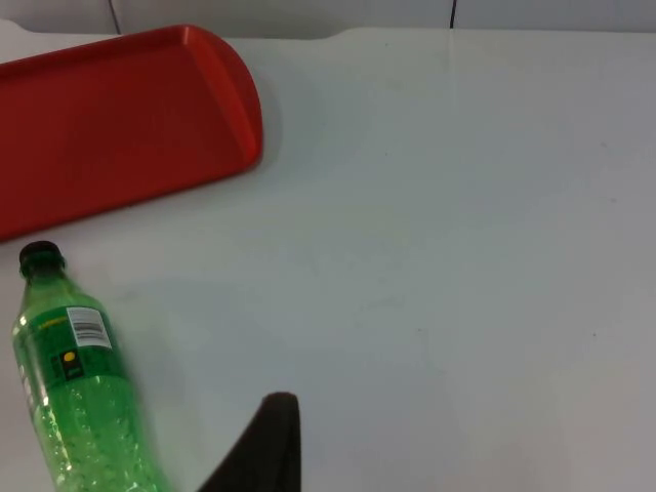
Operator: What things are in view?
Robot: Green bottle, red tray, white surface, dark gripper part
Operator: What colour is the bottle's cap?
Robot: Black
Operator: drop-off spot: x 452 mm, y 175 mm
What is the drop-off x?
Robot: 452 mm
Operator: How far is the spot located at (451, 256) from me, looking through this camera, in centimetres? Digits only.
Robot: 51.0
Operator: What depth does the camera see the green bottle located at (76, 400) at, in centimetres? Digits only.
Robot: 37.0
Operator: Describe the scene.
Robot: A green plastic bottle lies on a white surface at the lower left, with a red tray above it. A dark shape, probably part of the gripper, pokes in from the bottom edge. The rest of the surface is mostly empty.
Operator: If I'm looking through this camera, how far away is the point at (207, 387), in centimetres? Digits only.
Robot: 43.7
